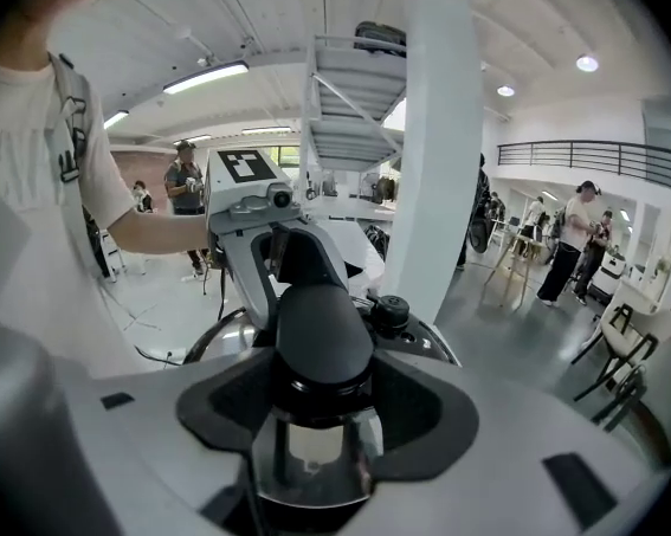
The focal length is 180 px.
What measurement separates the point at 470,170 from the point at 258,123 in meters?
4.742

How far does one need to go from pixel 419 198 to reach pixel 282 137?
4874mm

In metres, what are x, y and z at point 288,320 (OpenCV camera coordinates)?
(-0.031, 0.034, 0.112)

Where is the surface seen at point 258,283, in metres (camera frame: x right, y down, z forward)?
(-0.059, 0.012, 0.129)

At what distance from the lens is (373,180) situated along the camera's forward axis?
16.364 feet

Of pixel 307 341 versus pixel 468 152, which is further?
pixel 468 152

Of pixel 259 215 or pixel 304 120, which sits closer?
pixel 259 215

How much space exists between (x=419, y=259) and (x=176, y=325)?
1.937 metres

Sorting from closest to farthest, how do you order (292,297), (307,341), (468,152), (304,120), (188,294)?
(307,341) → (292,297) → (468,152) → (304,120) → (188,294)

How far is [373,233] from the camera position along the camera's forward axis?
2.093m

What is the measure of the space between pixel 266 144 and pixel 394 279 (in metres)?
5.033

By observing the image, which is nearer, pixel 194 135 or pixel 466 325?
pixel 466 325

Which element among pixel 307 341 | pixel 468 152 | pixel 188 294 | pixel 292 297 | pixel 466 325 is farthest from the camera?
pixel 188 294

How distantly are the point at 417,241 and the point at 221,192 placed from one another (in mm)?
652

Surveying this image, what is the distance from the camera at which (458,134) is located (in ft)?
1.558

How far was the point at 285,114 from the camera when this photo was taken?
306.5 centimetres

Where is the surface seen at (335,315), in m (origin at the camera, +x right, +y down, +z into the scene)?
(0.000, 0.032, 0.118)

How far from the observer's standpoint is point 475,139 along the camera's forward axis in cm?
47.5

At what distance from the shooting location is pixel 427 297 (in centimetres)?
75.1

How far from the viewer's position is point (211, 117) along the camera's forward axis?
2.831 meters

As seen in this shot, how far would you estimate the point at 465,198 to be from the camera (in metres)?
0.571

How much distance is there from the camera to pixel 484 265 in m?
2.546

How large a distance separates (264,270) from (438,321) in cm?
171.9
